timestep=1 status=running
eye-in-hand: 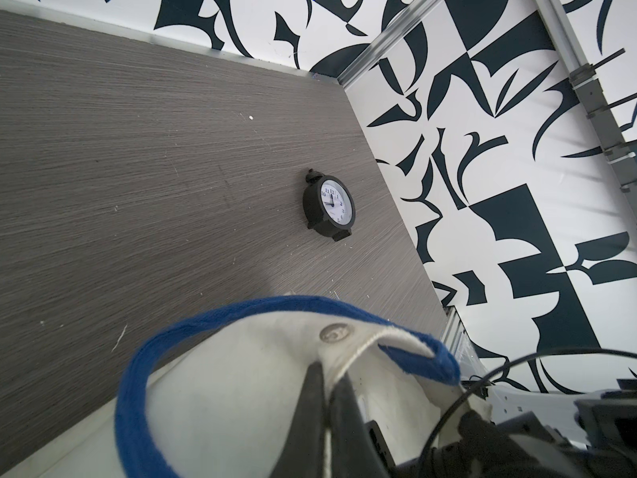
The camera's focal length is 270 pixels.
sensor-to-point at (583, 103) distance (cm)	51.2
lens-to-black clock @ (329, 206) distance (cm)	47.5
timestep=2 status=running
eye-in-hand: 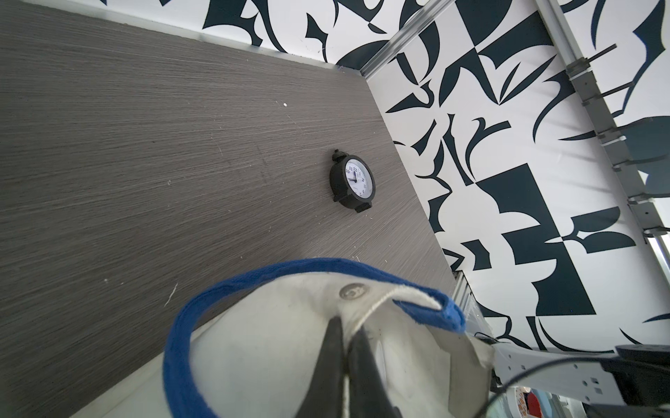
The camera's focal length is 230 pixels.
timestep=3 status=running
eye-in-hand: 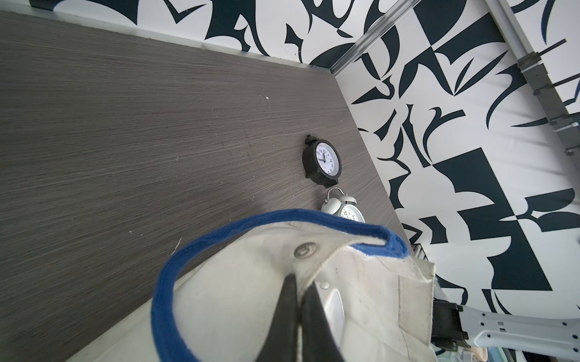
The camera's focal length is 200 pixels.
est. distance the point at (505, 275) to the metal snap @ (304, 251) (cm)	85.9
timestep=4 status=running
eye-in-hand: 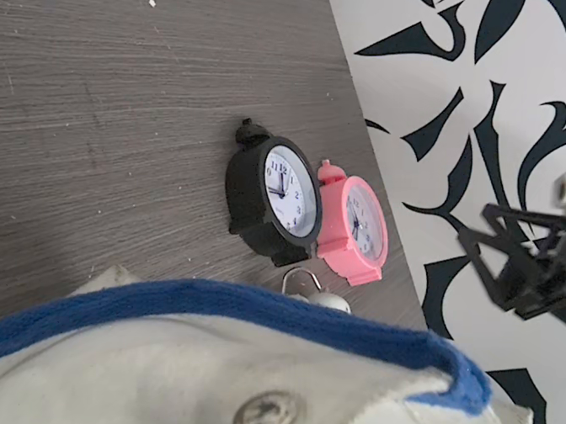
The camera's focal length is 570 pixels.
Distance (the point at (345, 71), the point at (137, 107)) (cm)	43.9
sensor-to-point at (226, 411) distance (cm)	10.9
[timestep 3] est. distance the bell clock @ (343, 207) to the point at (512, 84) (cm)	54.6
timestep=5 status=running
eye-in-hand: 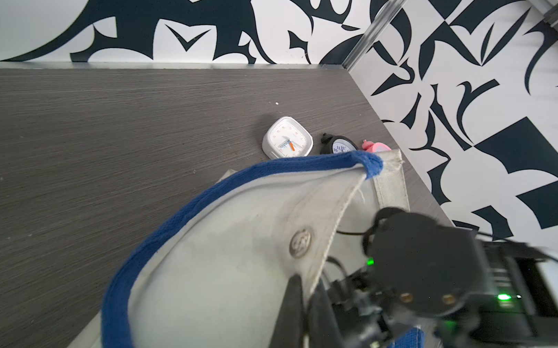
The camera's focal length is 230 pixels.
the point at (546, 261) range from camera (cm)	16.4
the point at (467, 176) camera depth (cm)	65.6
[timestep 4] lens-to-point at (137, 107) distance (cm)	45.7
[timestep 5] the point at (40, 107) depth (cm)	34.8
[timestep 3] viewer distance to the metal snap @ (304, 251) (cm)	10.9
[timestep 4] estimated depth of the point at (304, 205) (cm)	56.5
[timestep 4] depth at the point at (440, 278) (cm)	87.6
